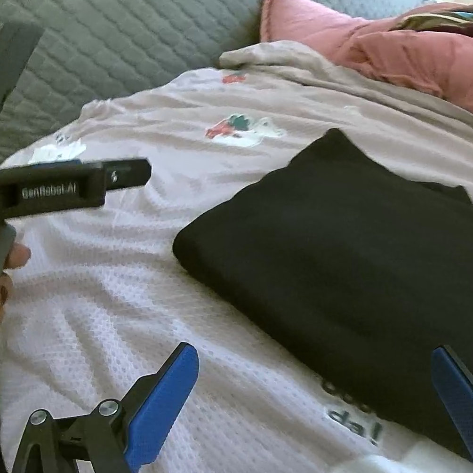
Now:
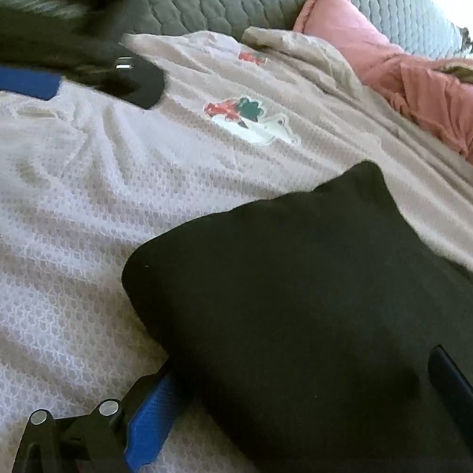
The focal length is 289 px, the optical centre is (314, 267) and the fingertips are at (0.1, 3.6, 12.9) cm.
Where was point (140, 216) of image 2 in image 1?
[178, 213]
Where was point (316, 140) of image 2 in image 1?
[299, 128]
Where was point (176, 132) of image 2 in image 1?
[189, 157]
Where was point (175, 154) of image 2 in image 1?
[191, 171]
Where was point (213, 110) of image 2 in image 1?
[212, 133]
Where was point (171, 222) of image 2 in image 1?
[199, 211]
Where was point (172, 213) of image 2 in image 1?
[198, 206]
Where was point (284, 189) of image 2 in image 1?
[270, 170]
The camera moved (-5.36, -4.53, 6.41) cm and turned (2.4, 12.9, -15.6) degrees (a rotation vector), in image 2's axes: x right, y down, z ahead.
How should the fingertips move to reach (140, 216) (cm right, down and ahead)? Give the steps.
Same point in image 1: (178, 213)
Lens distortion: too large to triangulate
Depth by eye ≈ 12.8 cm
Right of the camera ≈ -9.0 cm
Down from the camera ≈ -2.6 cm
From the fingertips = (right, down, depth) − fingertips = (-9.0, -2.6, 12.8) − (0.1, 3.6, 12.9) = (-9.1, -6.2, -0.1) cm
Would the fingertips close on that exact spot? no
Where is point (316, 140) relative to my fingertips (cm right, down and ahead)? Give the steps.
Same point in image 1: (299, 128)
Lens distortion: large, but it has little effect on this depth
Corrected for the turn = (299, 128) rotated by (-2.4, -12.9, 15.6) degrees = (271, 132)
Parallax in x = 271 − 316 = -45 px
Pixels from centre = 271 − 314 = -43 px
Depth = (focal length × move right − pixels from centre × move ahead) ÷ parallax = (289 × (-5.36) − (-43) × 6.41) ÷ (-45) = (-1549.04 − (-275.63)) ÷ (-45) = -1273.41 ÷ (-45) = 28.3 cm
Right of the camera ≈ 0.2 cm
Down from the camera ≈ -13.3 cm
From the fingertips = (right, down, depth) − fingertips = (0.2, -13.3, 28.3) − (0.1, 3.6, 12.9) = (0.1, -16.9, 15.4) cm
Would the fingertips close on that exact spot? no
